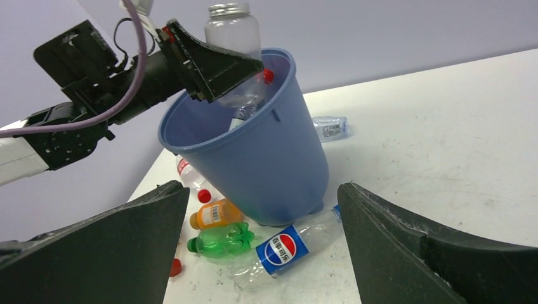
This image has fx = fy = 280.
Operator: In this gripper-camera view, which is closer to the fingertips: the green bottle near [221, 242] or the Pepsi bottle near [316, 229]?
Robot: The Pepsi bottle
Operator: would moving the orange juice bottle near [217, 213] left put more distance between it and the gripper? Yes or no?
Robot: Yes
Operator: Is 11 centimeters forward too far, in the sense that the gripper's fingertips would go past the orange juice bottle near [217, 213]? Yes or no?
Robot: No
